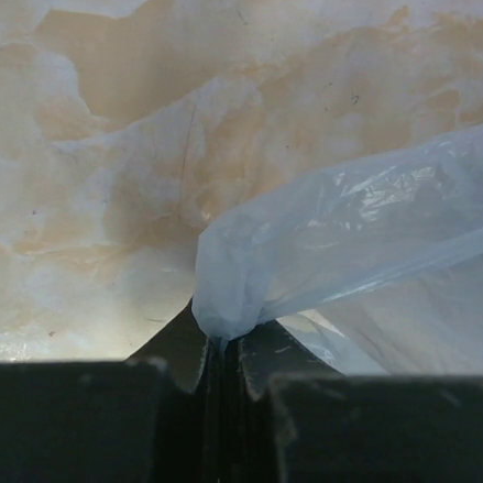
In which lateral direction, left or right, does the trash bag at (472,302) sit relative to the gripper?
Right

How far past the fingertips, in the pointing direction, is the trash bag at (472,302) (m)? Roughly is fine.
0.02 meters

